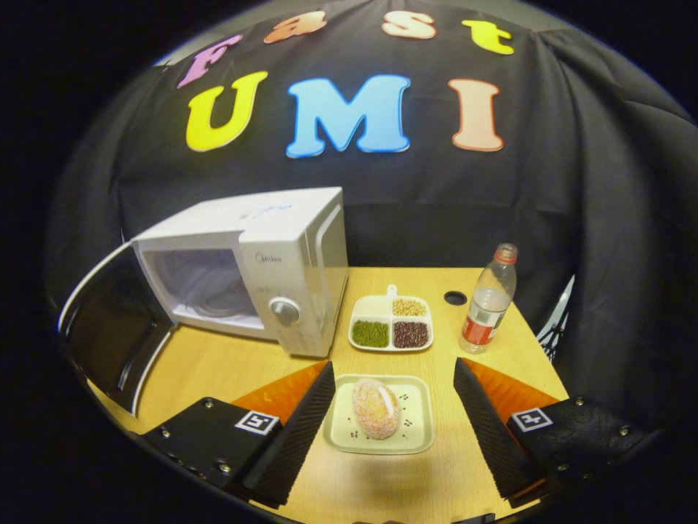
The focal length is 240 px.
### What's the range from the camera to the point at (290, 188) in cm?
Approximately 63.2 centimeters.

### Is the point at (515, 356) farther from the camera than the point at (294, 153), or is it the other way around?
That's the point at (294, 153).

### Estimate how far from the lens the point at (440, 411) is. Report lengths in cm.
Approximately 25.5 centimeters.

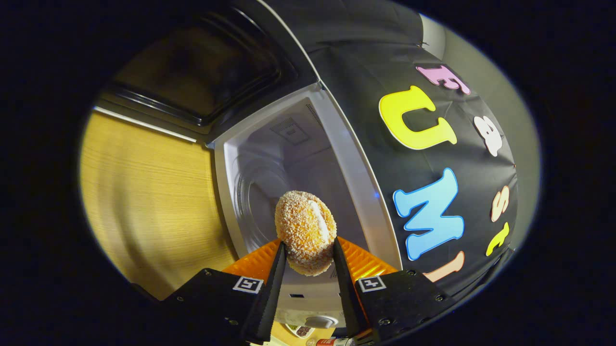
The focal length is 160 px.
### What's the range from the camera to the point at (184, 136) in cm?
Approximately 17.6 centimeters.

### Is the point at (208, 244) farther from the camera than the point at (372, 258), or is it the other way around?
That's the point at (208, 244).

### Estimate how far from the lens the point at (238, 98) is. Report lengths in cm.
Approximately 16.9 centimeters.

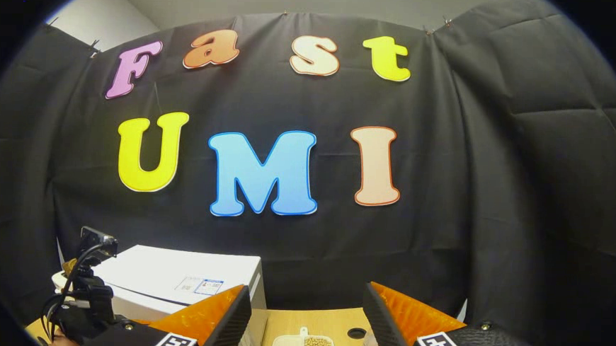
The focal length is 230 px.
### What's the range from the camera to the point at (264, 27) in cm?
Approximately 75.2 centimeters.

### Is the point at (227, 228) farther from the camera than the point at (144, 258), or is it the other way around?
That's the point at (227, 228).

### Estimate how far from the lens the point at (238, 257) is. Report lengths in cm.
Approximately 52.3 centimeters.

